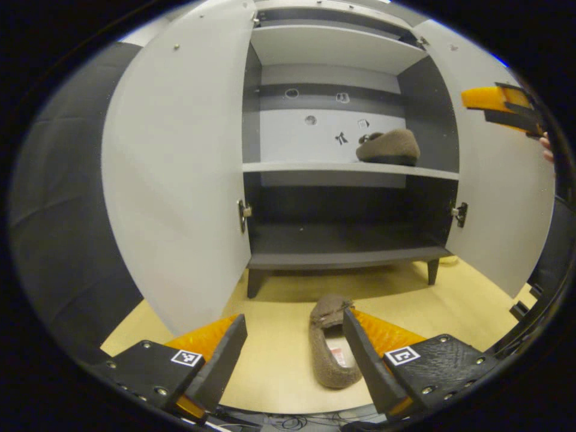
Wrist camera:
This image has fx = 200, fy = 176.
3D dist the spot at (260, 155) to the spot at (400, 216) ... 530 millimeters.
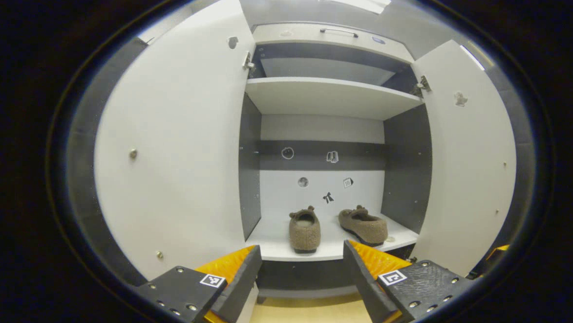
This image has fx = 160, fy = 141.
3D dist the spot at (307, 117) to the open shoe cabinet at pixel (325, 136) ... 107 millimeters.
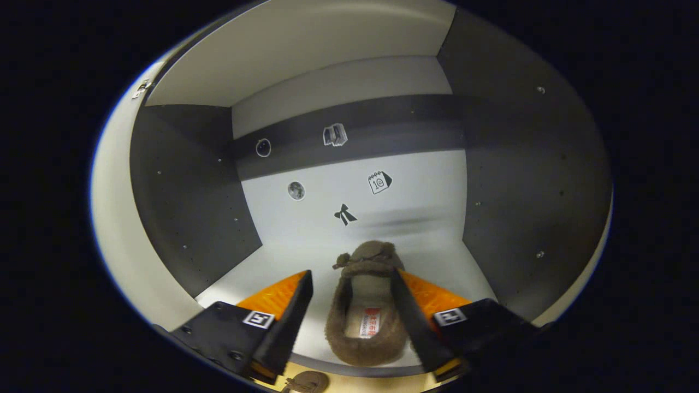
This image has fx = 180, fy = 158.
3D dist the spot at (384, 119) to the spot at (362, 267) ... 256 millimeters.
